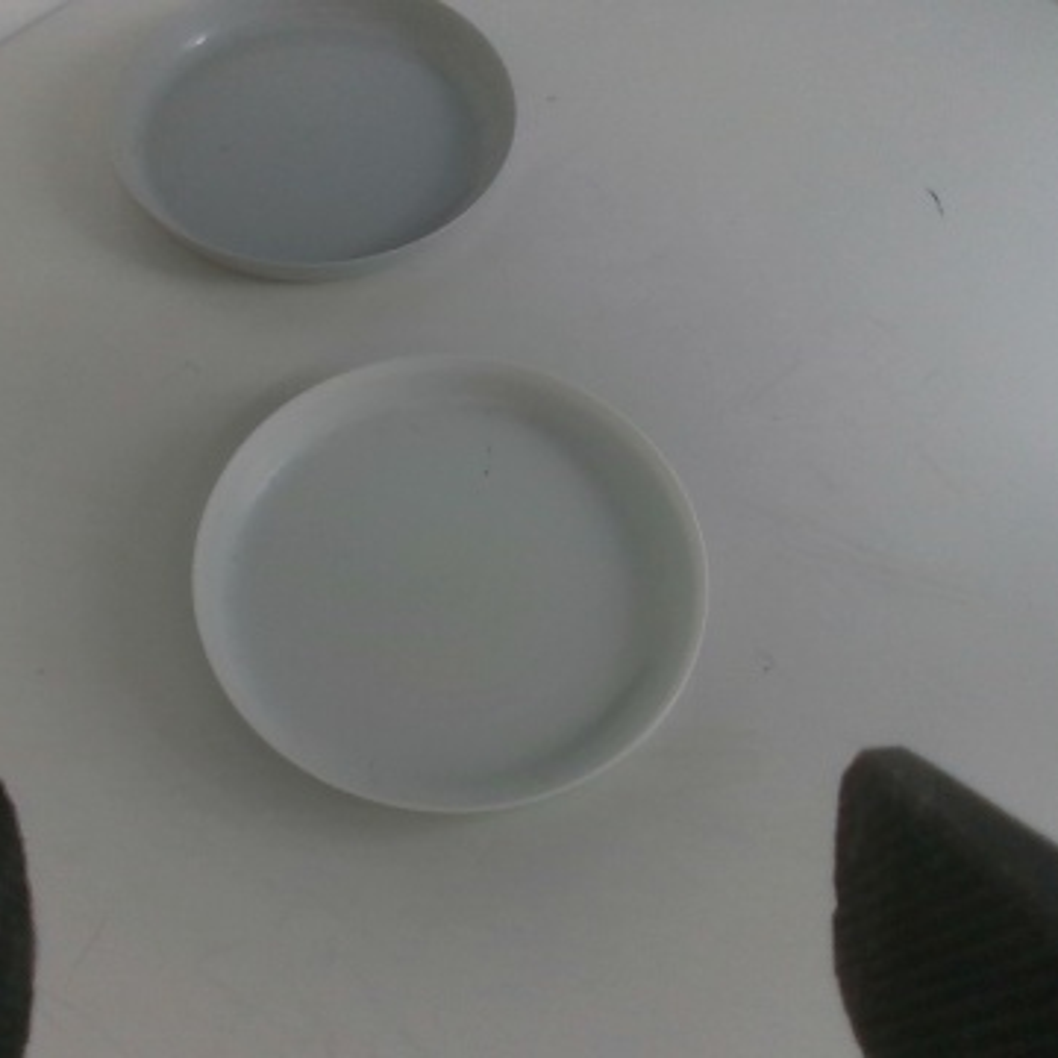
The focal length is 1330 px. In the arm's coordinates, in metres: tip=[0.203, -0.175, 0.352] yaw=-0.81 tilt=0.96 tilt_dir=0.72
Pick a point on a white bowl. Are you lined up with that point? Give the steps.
White bowl: at (451, 577)
Where the gripper would land if lowered straight down: below the picture
Error right in the picture: about 0.030 m
Error up in the picture: about 0.228 m
Picture right, in the arm's axes = (cos(yaw), sin(yaw)) = (cos(-0.81), sin(-0.81)) = (0.689, -0.724)
Picture up, in the arm's axes = (-sin(yaw), cos(yaw)) = (0.724, 0.689)
Move = error right * picture right + error up * picture up = 0.030 * (0.689, -0.724) + 0.228 * (0.724, 0.689) = (0.186, 0.135) m
Target = tip + move = (0.203, -0.175) + (0.186, 0.135) = (0.389, -0.040) m
Length of the move = sqrt(0.186^2 + 0.135^2) = 0.230 m
Lined up (within 0.02 m)? 0.230 >= 0.02, so no
